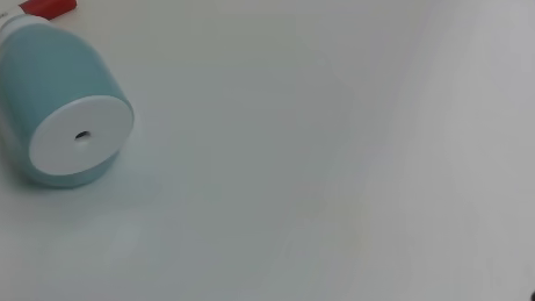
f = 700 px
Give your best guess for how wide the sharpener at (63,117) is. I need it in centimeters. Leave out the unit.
6.6

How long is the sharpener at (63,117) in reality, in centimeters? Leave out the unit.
10.3

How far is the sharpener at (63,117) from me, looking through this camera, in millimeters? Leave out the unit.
365

